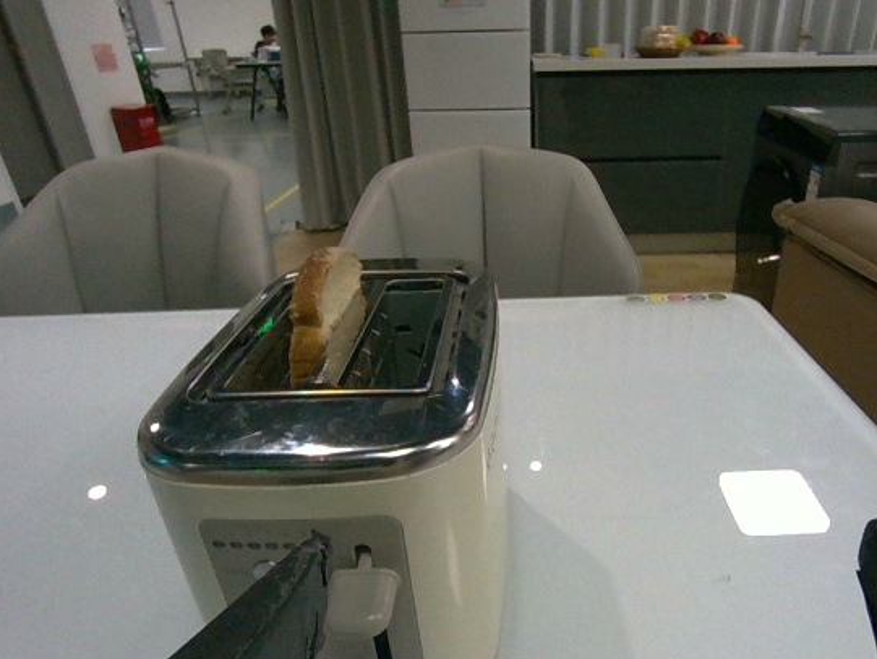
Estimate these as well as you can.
Please tell me the depth of the toaster near <318, 487> as seen from the camera. Measure in cm. Reply in plain English.
I'd estimate 24.6 cm.

How far is it from the fingertips to the bread near <325, 312> in cm? Reply in plain English.
Around 26.2 cm, I'd say.

How should I move, left or right, to get my gripper in line with the toaster near <318, 487>? Reply in plain English.
Easy: left.

